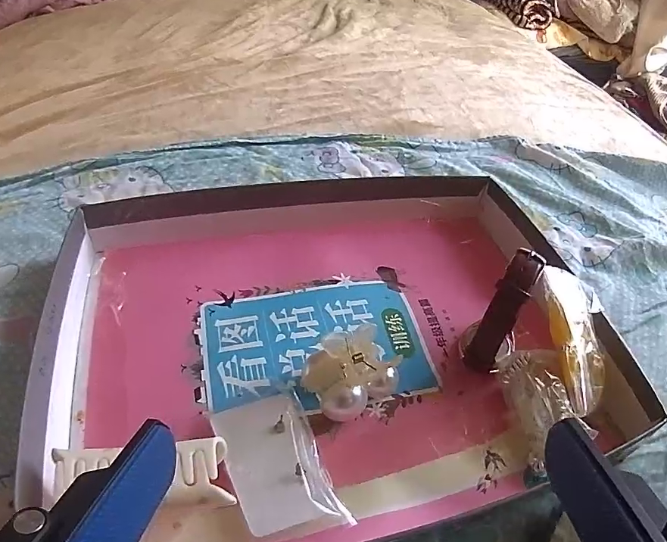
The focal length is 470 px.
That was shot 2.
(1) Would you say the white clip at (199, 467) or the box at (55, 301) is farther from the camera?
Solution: Depth comparison of the white clip at (199, 467) and the box at (55, 301): the farther is the box.
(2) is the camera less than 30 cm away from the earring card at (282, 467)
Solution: Yes
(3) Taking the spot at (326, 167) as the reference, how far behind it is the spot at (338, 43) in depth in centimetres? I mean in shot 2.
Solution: Measured from the camera, the spot at (338, 43) sits behind the spot at (326, 167) by 31.5 cm.
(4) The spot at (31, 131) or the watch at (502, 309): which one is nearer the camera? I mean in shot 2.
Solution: Of the spot at (31, 131) and the watch at (502, 309), the one in front from the camera's view is the watch at (502, 309).
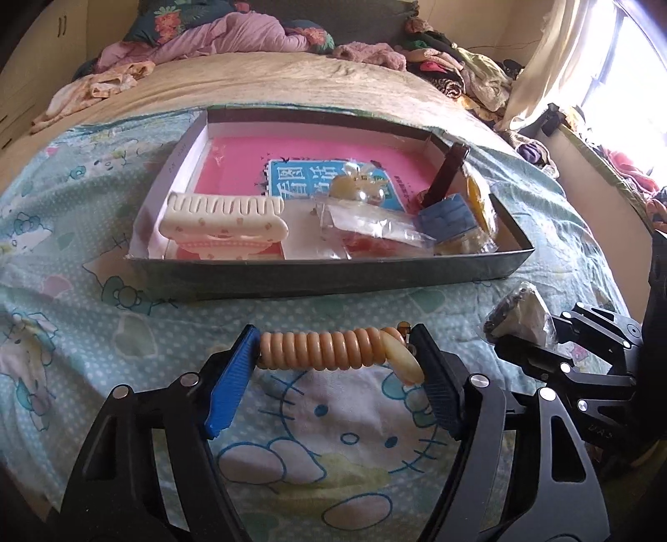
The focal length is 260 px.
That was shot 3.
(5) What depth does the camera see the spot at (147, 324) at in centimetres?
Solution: The camera is separated from the spot at (147, 324) by 11.6 cm.
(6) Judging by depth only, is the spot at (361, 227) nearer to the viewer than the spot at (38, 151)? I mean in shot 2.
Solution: Yes
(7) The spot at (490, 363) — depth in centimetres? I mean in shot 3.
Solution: The spot at (490, 363) is at a depth of 15.4 cm.
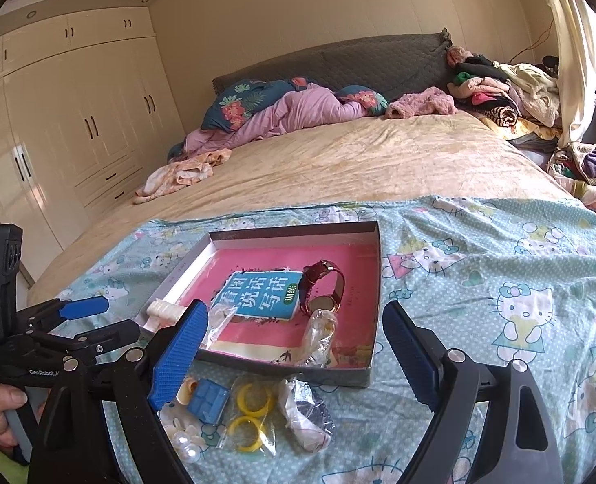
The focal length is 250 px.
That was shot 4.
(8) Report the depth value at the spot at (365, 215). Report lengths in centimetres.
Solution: The range from the camera to the spot at (365, 215) is 43.5 cm.
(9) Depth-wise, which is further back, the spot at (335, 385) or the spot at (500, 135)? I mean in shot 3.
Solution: Depth comparison of the spot at (335, 385) and the spot at (500, 135): the farther is the spot at (500, 135).
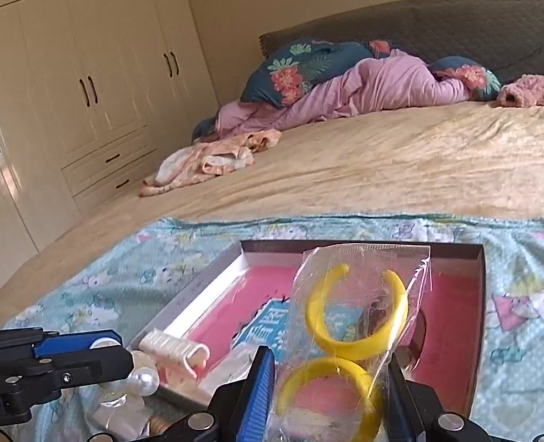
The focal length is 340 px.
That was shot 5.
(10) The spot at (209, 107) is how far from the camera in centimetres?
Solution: The spot at (209, 107) appears at a camera distance of 298.0 cm.
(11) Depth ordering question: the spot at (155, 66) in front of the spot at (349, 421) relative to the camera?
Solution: No
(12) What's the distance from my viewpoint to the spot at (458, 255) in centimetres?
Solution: The spot at (458, 255) appears at a camera distance of 29.9 cm.
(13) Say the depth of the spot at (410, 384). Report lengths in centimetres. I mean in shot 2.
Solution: The spot at (410, 384) sits 24.0 cm from the camera.
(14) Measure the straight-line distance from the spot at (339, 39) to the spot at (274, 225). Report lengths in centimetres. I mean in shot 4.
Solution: In the real scene, the spot at (339, 39) and the spot at (274, 225) are separated by 207.2 cm, point to point.
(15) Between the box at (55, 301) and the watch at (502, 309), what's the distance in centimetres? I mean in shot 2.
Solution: The watch at (502, 309) lies at a distance from the box at (55, 301) of about 23.3 cm.
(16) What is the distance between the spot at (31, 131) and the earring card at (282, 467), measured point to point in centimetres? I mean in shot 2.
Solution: distance from the spot at (31, 131) to the earring card at (282, 467) is roughly 48.1 cm
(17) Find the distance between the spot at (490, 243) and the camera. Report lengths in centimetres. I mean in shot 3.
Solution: The estimated depth of the spot at (490, 243) from the camera is 18.8 cm.
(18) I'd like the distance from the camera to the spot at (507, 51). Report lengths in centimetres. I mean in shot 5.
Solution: The camera sees the spot at (507, 51) at a depth of 135.3 cm.
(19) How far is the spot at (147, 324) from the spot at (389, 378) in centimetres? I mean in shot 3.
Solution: The segment joining the spot at (147, 324) and the spot at (389, 378) has a length of 14.4 cm.
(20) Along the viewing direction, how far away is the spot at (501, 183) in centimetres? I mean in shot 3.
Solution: The camera is separated from the spot at (501, 183) by 32.6 cm.
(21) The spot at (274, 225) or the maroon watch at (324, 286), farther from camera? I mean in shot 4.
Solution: Of the spot at (274, 225) and the maroon watch at (324, 286), the camera is farther from the spot at (274, 225).
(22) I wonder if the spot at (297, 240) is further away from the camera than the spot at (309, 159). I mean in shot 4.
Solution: No
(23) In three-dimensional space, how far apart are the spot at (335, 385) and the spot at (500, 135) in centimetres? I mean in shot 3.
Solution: Straight-line distance, the spot at (335, 385) to the spot at (500, 135): 185.0 cm.
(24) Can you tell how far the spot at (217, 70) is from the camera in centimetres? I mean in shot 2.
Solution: The spot at (217, 70) lies at roughly 57.4 cm from the camera.
